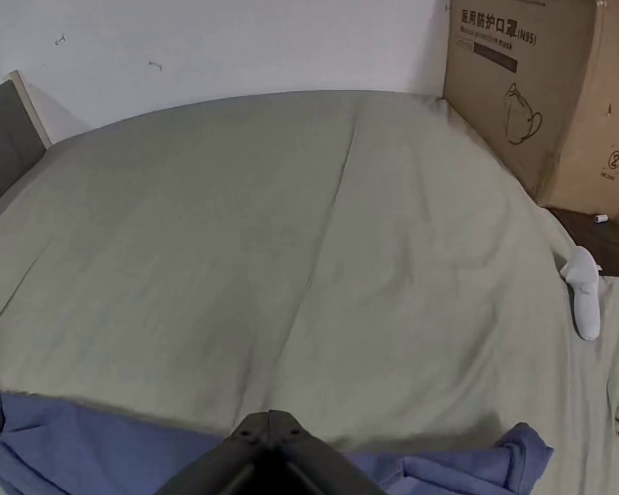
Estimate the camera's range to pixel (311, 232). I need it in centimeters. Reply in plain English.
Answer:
The estimated depth of pixel (311, 232) from the camera is 40.8 cm.
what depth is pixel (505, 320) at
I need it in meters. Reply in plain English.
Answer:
Pixel (505, 320) lies at roughly 0.306 m from the camera.
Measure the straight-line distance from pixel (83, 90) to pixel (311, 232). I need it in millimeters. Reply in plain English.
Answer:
The straight-line distance between pixel (83, 90) and pixel (311, 232) is 1067 mm.
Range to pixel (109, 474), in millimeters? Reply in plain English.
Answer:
The camera is separated from pixel (109, 474) by 178 mm.
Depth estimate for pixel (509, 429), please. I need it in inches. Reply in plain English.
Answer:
Pixel (509, 429) lies at roughly 8.6 in from the camera.
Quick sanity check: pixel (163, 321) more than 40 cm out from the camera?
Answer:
no
